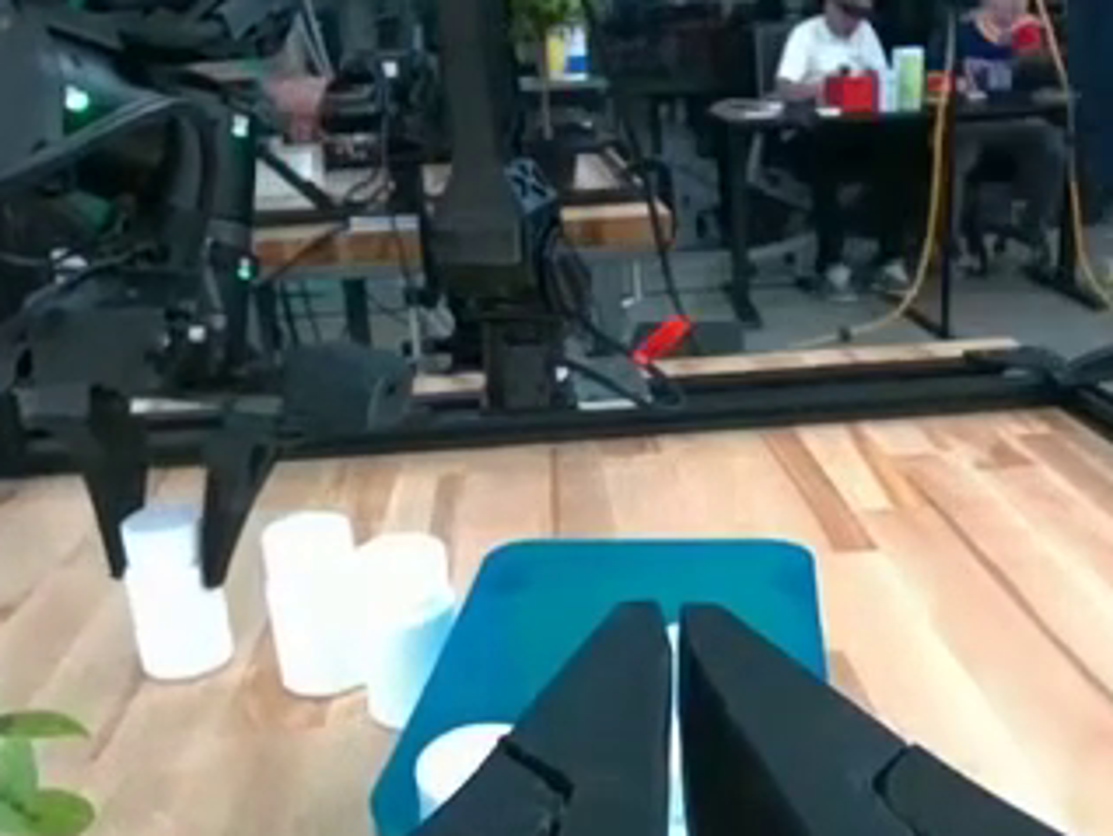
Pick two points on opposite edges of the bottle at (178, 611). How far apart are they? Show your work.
Physical size ≈ 7.8 cm
Opposite edges: (157, 504), (191, 675)
Size in the image = √((191 - 157)² + (675 - 504)²) = 174 px
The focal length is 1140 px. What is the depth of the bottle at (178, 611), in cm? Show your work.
Distance = focal length · physical size / size in the image = 1140 · 7.8 / 174 = 51.1 cm
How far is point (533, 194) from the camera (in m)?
0.73
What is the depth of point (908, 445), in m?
0.73
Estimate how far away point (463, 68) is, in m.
0.68
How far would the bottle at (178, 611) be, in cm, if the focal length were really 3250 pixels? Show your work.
Distance = focal length · physical size / size in the image = 3250 · 7.8 / 174 = 145.7 cm
